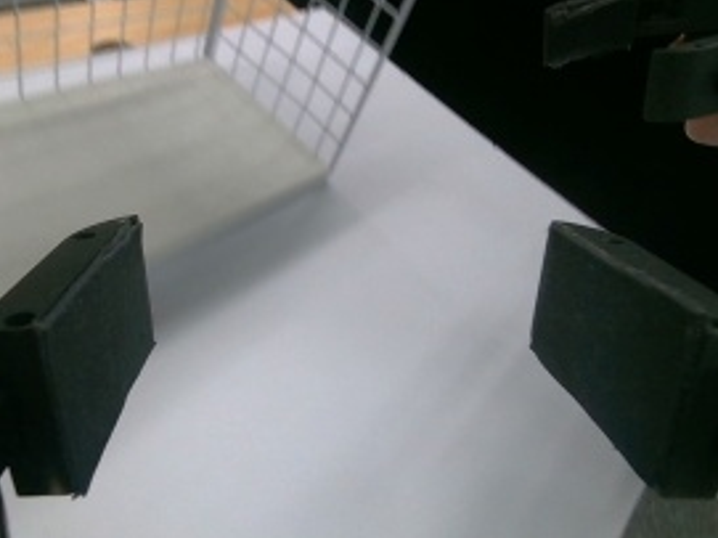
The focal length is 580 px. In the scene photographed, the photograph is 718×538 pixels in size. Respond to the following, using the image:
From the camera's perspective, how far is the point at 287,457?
0.983ft

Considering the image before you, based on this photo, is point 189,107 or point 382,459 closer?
point 382,459

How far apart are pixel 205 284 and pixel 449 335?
169mm

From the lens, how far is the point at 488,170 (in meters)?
0.558

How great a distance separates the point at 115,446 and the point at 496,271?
1.023ft

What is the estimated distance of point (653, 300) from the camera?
85 mm

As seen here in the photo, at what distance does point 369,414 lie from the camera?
336 mm

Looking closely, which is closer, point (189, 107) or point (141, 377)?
point (141, 377)

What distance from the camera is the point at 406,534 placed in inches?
11.76

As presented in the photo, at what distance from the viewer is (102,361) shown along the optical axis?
0.274 ft

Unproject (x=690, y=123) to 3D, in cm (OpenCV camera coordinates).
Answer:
(14.6, -6.5, 26.8)

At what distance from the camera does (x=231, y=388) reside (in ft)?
1.023

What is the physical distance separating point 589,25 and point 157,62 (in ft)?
1.107

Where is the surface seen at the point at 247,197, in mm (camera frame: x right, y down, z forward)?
(-77, -49, 391)

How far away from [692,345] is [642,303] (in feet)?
0.033

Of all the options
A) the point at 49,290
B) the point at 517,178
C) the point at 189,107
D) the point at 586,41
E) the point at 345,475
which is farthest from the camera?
the point at 517,178

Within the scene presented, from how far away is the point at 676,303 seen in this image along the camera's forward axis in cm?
8.1
